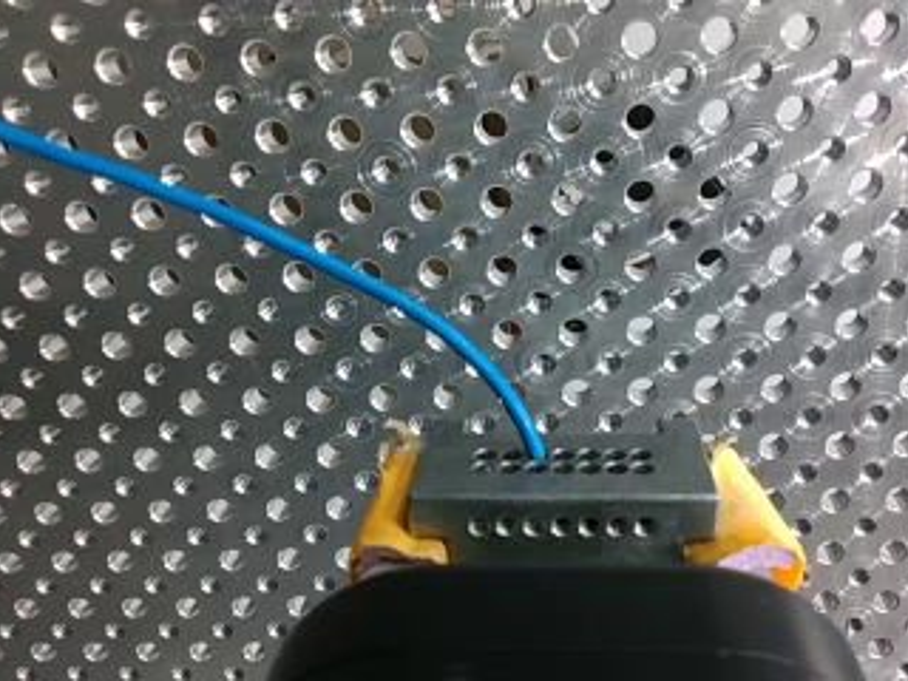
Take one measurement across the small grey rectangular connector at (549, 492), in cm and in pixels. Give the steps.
Actual size ≈ 4.3 cm
Opposite edges: (412, 492), (716, 492)
Size in pixels = 716 − 412 = 304 px
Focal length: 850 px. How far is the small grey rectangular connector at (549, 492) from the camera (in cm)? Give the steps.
Depth = focal length × actual size / size in pixels = 850 × 4.3 / 304 = 12.0 cm
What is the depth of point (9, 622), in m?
0.31
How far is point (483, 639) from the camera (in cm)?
8.2
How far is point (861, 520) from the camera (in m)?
0.28
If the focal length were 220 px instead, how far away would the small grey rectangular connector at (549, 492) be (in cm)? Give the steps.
Depth = focal length × actual size / size in pixels = 220 × 4.3 / 304 = 3.1 cm
